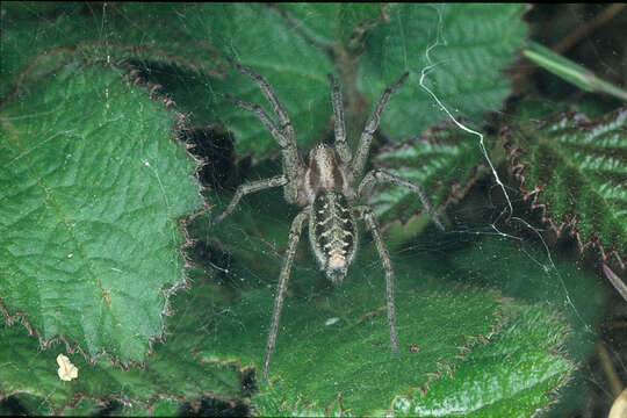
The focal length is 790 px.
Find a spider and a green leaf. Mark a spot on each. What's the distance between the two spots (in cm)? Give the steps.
Spider: pixel (325, 195), depth ~ 7.3 cm
Green leaf: pixel (361, 302), depth ~ 7.1 cm
Offset in the image plane ~ 1.0 cm
Depth offset = 7.3 - 7.1 = 0.2 cm
Distance = sqrt(offset in the image plane**2 + depth offset**2) = sqrt(1.0**2 + 0.2**2) = 1.0 cm
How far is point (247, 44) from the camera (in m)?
0.075
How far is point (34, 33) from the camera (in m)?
0.069
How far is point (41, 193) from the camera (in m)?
0.062
